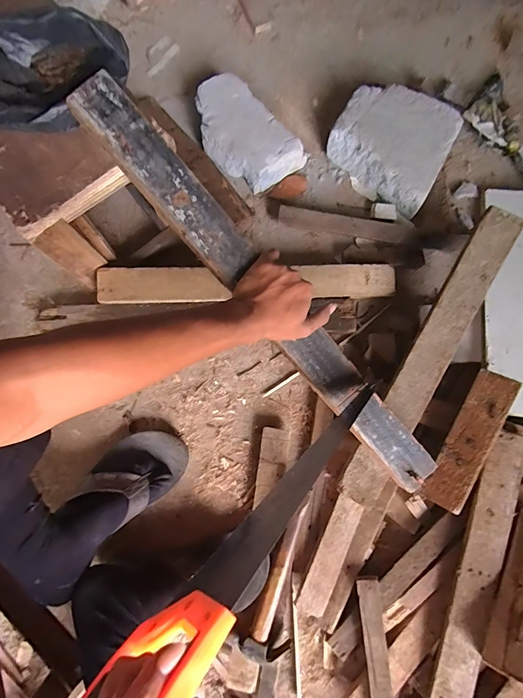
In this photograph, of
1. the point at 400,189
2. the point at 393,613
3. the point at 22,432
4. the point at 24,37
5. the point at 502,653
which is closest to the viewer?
the point at 22,432

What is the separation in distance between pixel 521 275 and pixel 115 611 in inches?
31.65

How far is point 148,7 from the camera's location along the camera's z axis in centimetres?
79.4

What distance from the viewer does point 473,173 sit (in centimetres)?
70.4

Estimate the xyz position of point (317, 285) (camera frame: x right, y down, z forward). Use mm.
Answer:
(94, -106, 622)

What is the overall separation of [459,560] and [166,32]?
112.3 cm

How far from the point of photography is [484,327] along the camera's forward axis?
2.009 feet

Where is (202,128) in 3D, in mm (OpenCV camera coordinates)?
(-107, -400, 675)

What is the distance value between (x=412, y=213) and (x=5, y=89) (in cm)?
62.0

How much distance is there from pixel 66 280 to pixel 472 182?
30.55 inches

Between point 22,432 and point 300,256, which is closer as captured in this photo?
point 22,432

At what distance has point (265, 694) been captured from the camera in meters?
0.543

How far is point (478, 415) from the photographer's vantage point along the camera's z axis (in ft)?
1.768

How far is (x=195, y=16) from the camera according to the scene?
0.798 metres

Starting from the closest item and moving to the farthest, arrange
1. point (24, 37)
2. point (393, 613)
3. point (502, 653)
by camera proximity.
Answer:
point (24, 37)
point (502, 653)
point (393, 613)

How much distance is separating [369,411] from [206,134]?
56.1cm

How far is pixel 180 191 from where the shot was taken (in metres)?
0.452

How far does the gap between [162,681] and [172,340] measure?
0.257 metres

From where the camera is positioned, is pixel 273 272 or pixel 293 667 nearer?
pixel 273 272

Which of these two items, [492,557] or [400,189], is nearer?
[492,557]

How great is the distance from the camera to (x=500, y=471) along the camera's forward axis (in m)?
0.545

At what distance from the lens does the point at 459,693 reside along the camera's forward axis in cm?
51.0

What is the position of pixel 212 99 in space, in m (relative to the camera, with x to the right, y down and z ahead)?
(-0.087, -0.444, 0.662)
